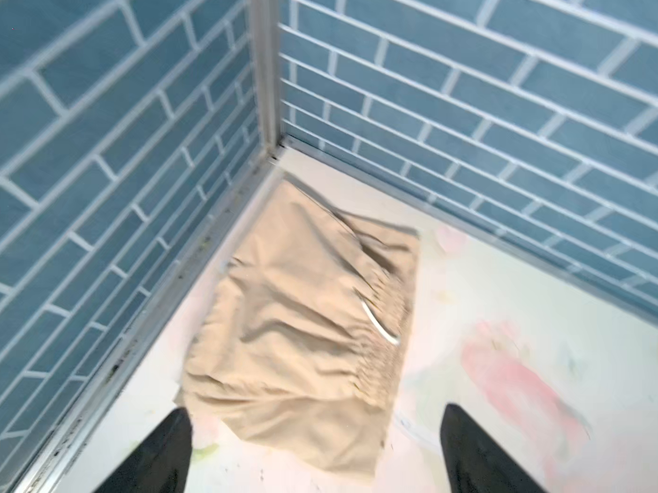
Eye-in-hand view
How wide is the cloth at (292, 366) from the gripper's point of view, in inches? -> 10.6 in
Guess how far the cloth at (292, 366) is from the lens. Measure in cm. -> 38.7 cm
